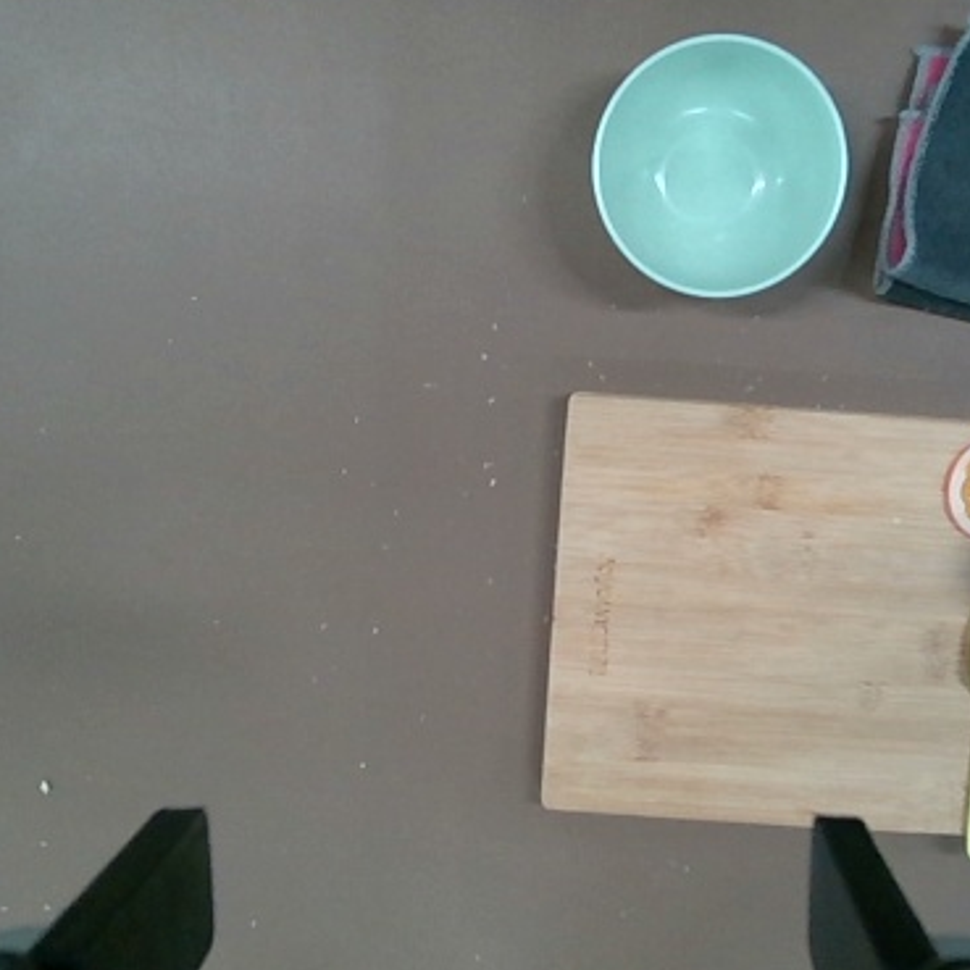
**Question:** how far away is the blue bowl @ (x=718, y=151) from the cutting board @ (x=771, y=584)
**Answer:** 23.0cm

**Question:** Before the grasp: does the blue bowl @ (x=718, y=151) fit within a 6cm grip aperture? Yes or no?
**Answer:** No

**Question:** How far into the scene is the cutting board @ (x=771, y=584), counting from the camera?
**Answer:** 55.4cm

